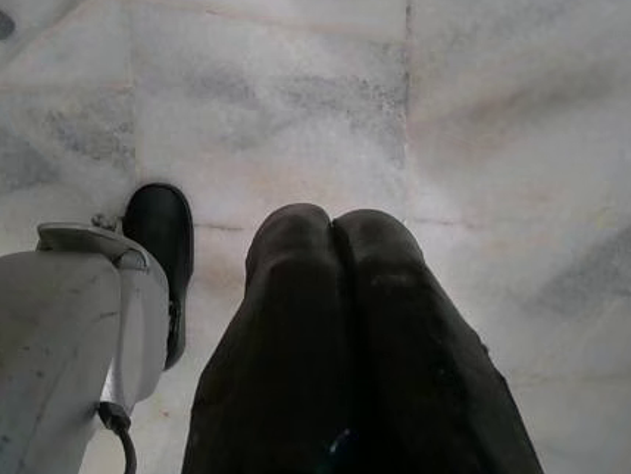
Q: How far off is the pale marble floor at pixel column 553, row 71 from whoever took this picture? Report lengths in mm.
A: ~643 millimeters
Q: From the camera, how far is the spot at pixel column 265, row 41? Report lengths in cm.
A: ~59.9 centimeters
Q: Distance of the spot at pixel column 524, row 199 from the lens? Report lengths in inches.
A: ~26.1 inches
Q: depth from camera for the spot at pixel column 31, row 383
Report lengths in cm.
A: ~16.7 centimeters
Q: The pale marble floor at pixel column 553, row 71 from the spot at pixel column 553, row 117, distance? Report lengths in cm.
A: ~4.8 centimeters
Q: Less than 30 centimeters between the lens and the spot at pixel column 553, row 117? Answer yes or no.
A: no
